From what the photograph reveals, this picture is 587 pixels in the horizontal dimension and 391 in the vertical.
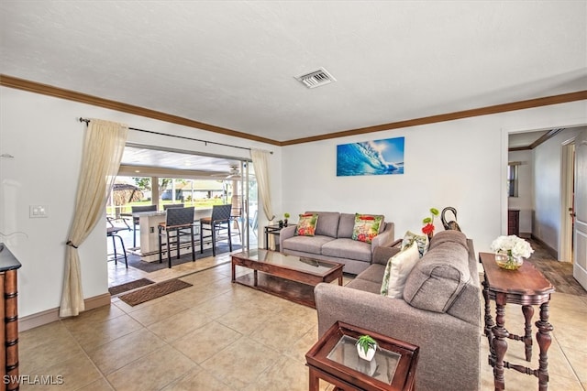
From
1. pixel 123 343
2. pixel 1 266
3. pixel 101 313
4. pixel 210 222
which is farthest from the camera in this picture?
pixel 210 222

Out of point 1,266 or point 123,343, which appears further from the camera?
point 123,343

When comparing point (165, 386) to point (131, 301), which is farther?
point (131, 301)

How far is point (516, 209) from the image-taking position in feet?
21.2

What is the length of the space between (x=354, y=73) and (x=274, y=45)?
922 millimetres

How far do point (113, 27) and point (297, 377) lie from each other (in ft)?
9.35

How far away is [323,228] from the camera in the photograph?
15.5ft

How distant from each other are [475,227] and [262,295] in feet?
10.8

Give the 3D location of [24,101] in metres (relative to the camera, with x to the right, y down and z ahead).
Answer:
(-2.79, -0.98, 2.54)

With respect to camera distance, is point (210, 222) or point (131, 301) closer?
point (131, 301)

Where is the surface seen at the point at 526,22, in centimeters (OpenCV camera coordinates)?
(166, -123, 175)

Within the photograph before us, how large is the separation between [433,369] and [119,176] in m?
9.65

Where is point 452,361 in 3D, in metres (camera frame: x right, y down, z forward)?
(0.90, 0.94, 1.39)

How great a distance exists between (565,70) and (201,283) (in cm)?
496

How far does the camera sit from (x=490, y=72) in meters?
2.48

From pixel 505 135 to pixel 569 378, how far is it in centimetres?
295

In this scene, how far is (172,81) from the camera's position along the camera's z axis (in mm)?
2615

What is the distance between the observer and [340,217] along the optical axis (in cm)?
467

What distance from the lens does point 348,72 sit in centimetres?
247

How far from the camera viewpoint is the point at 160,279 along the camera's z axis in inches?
149

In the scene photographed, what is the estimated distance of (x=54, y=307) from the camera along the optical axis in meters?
2.69

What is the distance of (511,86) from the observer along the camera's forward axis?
9.24ft

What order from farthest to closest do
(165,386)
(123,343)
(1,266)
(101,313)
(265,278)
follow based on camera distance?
1. (265,278)
2. (101,313)
3. (123,343)
4. (165,386)
5. (1,266)
